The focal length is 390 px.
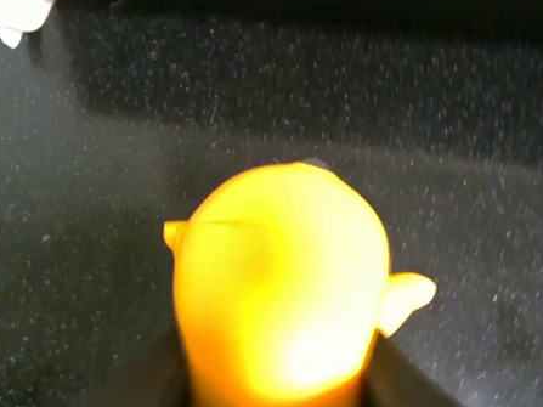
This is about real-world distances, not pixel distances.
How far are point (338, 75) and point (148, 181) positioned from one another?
137 mm

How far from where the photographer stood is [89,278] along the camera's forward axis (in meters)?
0.211

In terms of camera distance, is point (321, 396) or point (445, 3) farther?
point (445, 3)

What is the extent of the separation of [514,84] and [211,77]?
0.616ft

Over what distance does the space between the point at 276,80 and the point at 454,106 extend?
110 millimetres

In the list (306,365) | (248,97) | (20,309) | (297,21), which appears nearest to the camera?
(306,365)

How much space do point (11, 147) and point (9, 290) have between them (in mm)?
96

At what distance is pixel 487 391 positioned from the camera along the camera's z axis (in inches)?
7.12

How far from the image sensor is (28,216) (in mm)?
228

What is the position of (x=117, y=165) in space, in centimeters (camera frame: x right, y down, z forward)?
(-9.5, -2.3, 23.8)

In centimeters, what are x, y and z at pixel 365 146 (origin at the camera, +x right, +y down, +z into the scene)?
(5.5, -3.3, 23.3)

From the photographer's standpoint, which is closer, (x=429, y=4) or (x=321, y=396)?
(x=321, y=396)

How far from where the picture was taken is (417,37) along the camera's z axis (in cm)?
26.1

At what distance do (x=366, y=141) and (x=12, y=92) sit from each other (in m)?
0.242

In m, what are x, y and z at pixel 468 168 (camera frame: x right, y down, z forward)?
(0.109, -0.020, 0.222)

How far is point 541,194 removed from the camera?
0.214 metres

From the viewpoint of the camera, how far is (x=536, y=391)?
0.180 m

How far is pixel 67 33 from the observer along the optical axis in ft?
0.928

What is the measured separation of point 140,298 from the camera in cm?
20.6

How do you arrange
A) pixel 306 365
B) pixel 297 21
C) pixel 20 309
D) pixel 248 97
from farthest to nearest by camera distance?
pixel 297 21 > pixel 248 97 > pixel 20 309 > pixel 306 365

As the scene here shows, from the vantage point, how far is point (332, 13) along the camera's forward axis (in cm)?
27.3

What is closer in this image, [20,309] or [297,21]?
[20,309]

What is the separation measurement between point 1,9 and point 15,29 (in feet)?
0.072
